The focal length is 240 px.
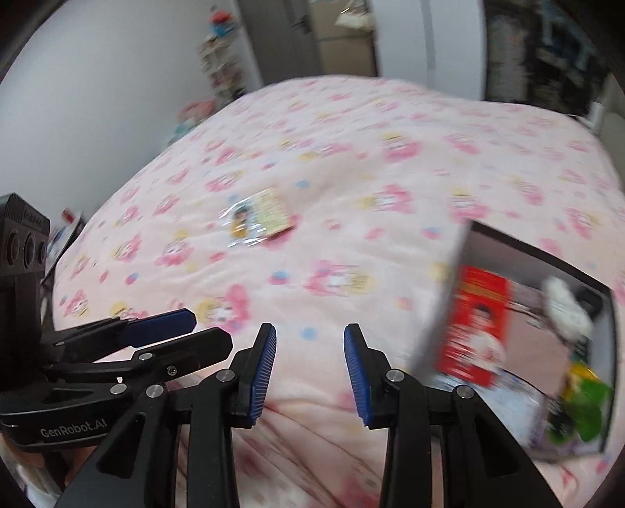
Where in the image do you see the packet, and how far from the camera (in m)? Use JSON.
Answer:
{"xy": [260, 219], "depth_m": 0.432}

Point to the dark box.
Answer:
(609, 375)

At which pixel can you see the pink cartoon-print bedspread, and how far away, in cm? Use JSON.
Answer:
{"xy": [352, 164], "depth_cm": 45.4}

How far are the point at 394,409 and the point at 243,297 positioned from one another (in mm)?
303

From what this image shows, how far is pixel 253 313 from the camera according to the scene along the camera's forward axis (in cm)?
32.0

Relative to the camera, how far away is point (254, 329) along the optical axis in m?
0.302

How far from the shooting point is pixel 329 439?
20.3 centimetres

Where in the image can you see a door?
[274, 43]

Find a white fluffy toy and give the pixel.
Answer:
(565, 309)

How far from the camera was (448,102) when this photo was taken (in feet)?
2.051

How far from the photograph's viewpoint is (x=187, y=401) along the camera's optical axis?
2.50 inches

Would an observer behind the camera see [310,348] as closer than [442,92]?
Yes

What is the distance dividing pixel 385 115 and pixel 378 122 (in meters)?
0.059

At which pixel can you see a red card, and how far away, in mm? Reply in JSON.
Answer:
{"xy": [475, 324], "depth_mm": 218}

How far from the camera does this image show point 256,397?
7.1 cm

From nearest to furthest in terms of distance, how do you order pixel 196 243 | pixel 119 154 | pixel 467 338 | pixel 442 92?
pixel 467 338, pixel 196 243, pixel 442 92, pixel 119 154

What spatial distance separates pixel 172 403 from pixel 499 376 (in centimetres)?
28.2

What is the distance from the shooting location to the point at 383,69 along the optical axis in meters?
1.271

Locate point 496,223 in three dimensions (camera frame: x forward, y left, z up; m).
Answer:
(0.329, -0.331, 0.077)

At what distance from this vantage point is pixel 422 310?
0.946 ft

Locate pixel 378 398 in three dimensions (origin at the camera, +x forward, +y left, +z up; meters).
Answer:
(0.069, -0.023, -0.044)

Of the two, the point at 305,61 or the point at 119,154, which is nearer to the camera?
the point at 119,154

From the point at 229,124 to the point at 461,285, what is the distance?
0.952 metres
